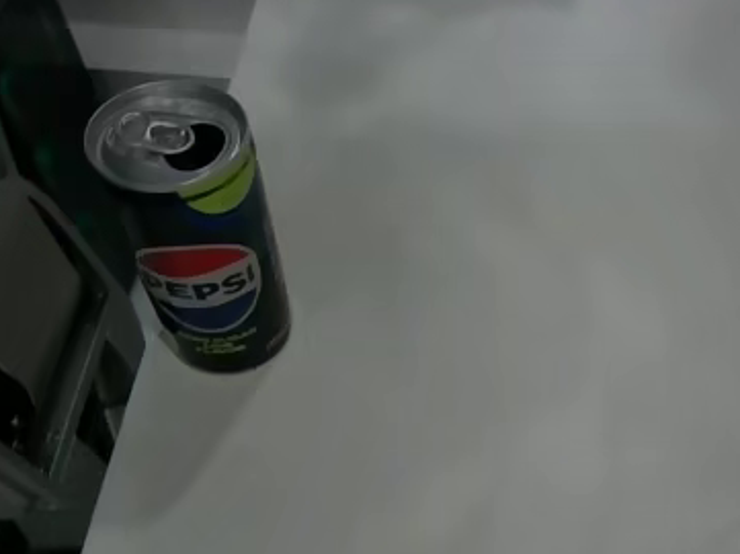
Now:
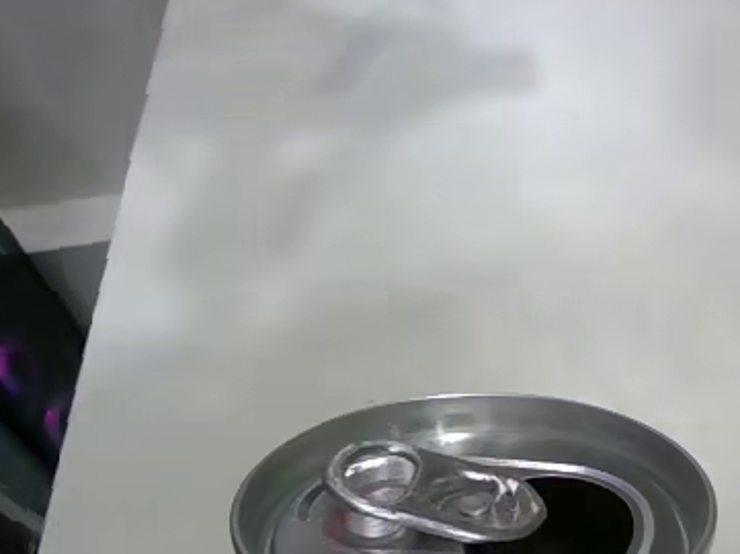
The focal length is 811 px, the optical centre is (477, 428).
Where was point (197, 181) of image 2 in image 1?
[311, 23]
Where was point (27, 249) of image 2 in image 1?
[89, 65]
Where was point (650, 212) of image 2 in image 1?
[633, 116]
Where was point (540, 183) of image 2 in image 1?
[560, 80]
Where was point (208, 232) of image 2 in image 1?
[315, 61]
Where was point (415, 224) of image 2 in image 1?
[465, 88]
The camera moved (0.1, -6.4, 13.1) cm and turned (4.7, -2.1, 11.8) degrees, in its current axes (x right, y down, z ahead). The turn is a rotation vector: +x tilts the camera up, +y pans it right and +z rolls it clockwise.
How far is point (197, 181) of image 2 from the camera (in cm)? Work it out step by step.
Match in image 1: (311, 23)
Lens distortion: small
Corrected for the turn = (311, 23) rotated by (-4.7, 2.1, -11.8) degrees = (278, 143)
Shift in x = 278 − 197 = 81 px
Pixels from centre = 278 − 477 = -199 px
Depth = (focal length × move right − pixels from centre × move ahead) ÷ shift = (811 × 0.1 − (-199) × 13.1) ÷ 81 = (81.1 − (-2606.9)) ÷ 81 = 2688 ÷ 81 = 33.2 cm
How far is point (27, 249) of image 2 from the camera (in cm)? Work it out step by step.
Match in image 1: (89, 65)
Lens distortion: small
Corrected for the turn = (89, 65) rotated by (-4.7, 2.1, -11.8) degrees = (79, 226)
Shift in x = 79 − 27 = 52 px
Pixels from centre = 79 − 477 = -398 px
Depth = (focal length × move right − pixels from centre × move ahead) ÷ shift = (811 × 0.1 − (-398) × 13.1) ÷ 52 = (81.1 − (-5213.8)) ÷ 52 = 5294.9 ÷ 52 = 101.8 cm
